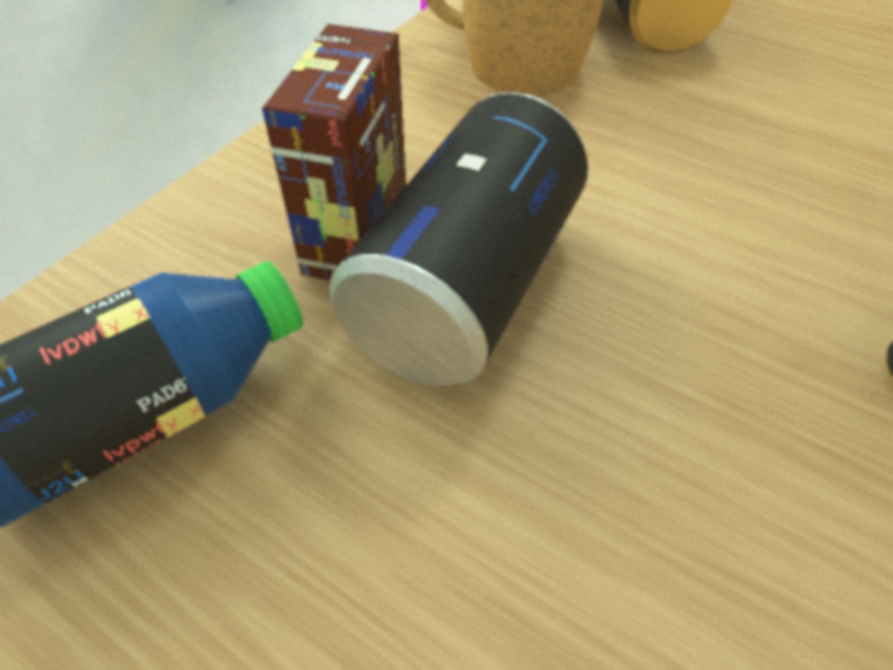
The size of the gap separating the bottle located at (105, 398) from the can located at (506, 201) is 1.2 cm.
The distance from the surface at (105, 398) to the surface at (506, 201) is 15.4 cm.
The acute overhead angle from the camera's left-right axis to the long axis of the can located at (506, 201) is 64 deg.
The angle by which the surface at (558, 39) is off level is 85 deg.
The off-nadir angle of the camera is 39 deg.
